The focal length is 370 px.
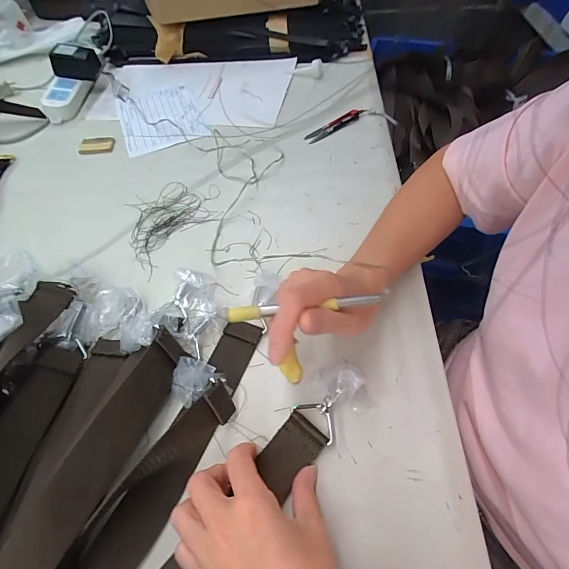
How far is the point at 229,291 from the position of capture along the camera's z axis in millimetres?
440

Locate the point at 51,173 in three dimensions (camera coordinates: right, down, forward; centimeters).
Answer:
(-37.7, -18.0, 60.3)

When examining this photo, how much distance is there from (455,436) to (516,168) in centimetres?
24.3

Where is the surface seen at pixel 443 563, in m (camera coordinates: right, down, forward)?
(0.116, 0.203, 0.272)

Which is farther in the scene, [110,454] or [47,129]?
[47,129]

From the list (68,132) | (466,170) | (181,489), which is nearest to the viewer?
(181,489)

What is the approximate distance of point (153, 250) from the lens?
485 mm

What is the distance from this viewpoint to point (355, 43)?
31.68 inches

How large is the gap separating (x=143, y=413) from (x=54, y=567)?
0.12 m

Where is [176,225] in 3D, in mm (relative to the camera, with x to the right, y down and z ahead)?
(-148, -82, 512)

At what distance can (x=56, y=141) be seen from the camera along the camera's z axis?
0.64 metres

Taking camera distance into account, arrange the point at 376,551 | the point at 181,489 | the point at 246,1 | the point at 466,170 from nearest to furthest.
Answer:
1. the point at 376,551
2. the point at 181,489
3. the point at 466,170
4. the point at 246,1

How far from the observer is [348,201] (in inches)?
20.24

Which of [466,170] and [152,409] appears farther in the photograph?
[466,170]

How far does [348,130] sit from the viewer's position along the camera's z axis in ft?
2.03

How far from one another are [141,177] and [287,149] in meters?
0.23

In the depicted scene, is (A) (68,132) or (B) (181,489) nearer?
(B) (181,489)

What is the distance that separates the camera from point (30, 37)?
33.26 inches

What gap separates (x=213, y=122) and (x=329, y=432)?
560mm

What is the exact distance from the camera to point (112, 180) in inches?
23.28

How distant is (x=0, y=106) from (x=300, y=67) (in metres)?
0.56

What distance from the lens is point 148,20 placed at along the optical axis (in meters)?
0.79

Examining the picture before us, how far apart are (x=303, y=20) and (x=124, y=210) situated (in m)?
0.57
